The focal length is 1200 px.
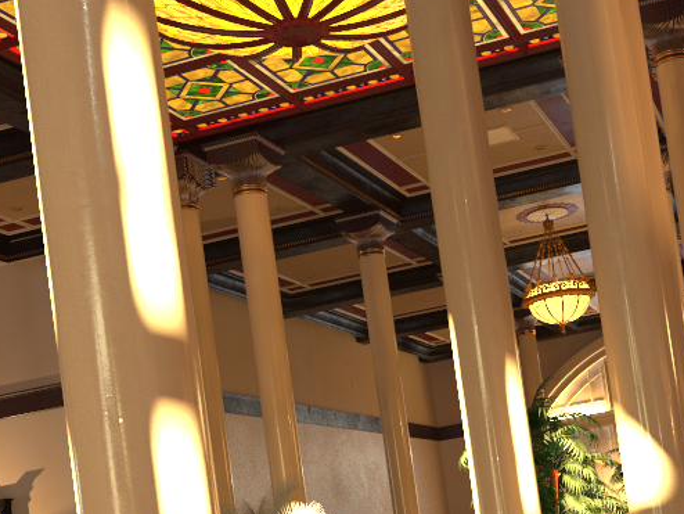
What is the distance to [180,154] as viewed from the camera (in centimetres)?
1383

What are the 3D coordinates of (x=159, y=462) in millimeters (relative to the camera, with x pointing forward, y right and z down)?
(3115, -451, 516)

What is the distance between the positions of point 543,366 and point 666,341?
22828mm

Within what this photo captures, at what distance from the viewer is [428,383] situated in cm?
2946

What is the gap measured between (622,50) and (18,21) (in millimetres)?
3755

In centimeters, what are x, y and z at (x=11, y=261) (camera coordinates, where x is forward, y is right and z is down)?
(1722, -429, 14)

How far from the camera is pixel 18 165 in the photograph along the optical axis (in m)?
13.8

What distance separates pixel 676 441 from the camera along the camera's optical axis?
5912 millimetres

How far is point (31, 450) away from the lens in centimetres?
1746

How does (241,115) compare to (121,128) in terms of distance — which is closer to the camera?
(121,128)

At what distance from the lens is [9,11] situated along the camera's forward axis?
11.2 m

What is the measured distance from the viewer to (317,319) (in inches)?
919

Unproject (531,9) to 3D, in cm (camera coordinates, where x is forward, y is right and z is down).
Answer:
(1195, 178, -234)

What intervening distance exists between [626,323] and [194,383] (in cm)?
335

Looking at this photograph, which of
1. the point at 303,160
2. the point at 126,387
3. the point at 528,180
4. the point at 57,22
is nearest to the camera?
the point at 126,387

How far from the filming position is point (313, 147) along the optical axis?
14.2 m

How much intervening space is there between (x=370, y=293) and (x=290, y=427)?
3928 millimetres

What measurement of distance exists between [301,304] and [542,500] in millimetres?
15394

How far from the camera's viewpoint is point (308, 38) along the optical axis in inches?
420

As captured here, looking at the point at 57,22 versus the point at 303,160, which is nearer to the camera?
the point at 57,22

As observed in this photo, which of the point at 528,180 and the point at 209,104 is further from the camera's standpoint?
the point at 528,180

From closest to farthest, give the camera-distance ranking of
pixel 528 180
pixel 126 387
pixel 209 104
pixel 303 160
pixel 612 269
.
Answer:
1. pixel 126 387
2. pixel 612 269
3. pixel 209 104
4. pixel 303 160
5. pixel 528 180

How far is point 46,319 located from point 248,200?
17.5 ft
